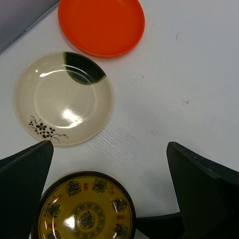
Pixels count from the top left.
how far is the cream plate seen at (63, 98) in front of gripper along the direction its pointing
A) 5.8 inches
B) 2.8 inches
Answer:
A)
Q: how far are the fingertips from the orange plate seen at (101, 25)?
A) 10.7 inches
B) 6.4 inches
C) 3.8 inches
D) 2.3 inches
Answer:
A)
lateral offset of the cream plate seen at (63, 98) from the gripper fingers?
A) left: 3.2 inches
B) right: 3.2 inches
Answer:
A)
